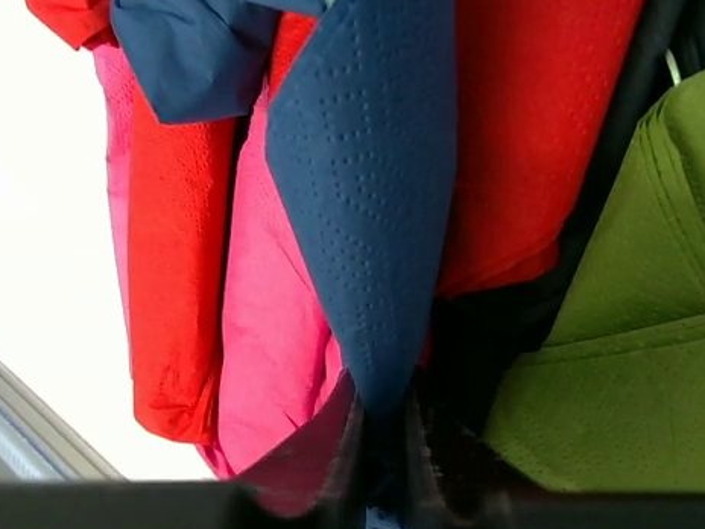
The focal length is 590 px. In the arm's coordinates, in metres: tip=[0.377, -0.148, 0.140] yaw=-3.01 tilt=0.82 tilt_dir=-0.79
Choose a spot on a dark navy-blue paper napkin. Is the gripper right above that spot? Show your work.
Dark navy-blue paper napkin: at (360, 167)
Going straight down, the gripper lands at: (560, 284)
Gap right in the image: about 0.022 m (measured parallel to the ground, though from here the point appears left of the landing spot)
Gap up in the image: about 0.054 m
Image right, in the arm's axes = (cos(yaw), sin(yaw)) = (cos(-3.01), sin(-3.01)) = (-0.991, -0.131)
Image up, in the arm's axes = (-sin(yaw), cos(yaw)) = (0.131, -0.991)
Move = gap right * image right + gap up * image up = 0.022 * (-0.991, -0.131) + 0.054 * (0.131, -0.991) = (-0.015, -0.056) m
Target = tip + move = (0.377, -0.148) + (-0.015, -0.056) = (0.362, -0.204) m
Distance to move = sqrt((-0.015)^2 + (-0.056)^2) = 0.058 m
Lined up (within 0.02 m)? 0.058 >= 0.02, so no
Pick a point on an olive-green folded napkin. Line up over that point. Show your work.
Olive-green folded napkin: at (664, 365)
Going straight down, the gripper lands at: (560, 284)
Gap right in the image: about 0.063 m
Gap up in the image: about 0.016 m (measured parallel to the ground, though from here the point appears below the landing spot)
Image right, in the arm's axes = (cos(yaw), sin(yaw)) = (cos(-3.01), sin(-3.01)) = (-0.991, -0.131)
Image up, in the arm's axes = (-sin(yaw), cos(yaw)) = (0.131, -0.991)
Move = gap right * image right + gap up * image up = 0.063 * (-0.991, -0.131) + 0.016 * (0.131, -0.991) = (-0.060, -0.024) m
Target = tip + move = (0.377, -0.148) + (-0.060, -0.024) = (0.317, -0.172) m
Distance to move = sqrt((-0.060)^2 + (-0.024)^2) = 0.065 m
Lined up to begin with (within 0.02 m)? 0.065 >= 0.02, so no
